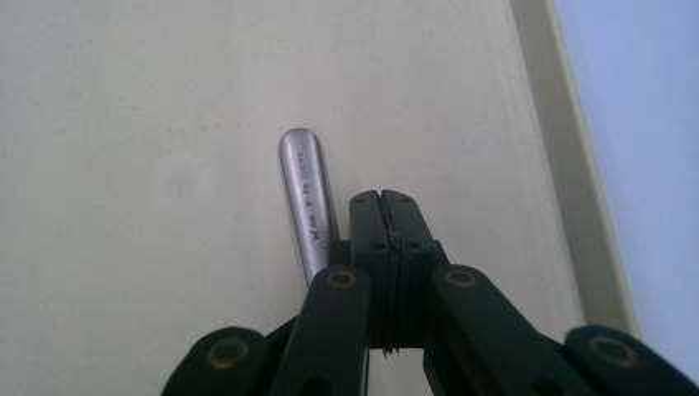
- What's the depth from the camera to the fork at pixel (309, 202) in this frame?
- Approx. 12.3 centimeters.
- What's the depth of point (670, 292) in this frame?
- Approx. 12.5 centimeters.
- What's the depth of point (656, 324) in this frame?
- Approx. 12.3 centimeters.
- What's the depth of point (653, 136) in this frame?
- Approx. 13.4 centimeters.
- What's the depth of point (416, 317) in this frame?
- Approx. 7.7 centimeters.
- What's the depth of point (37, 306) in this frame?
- Approx. 11.5 centimeters.
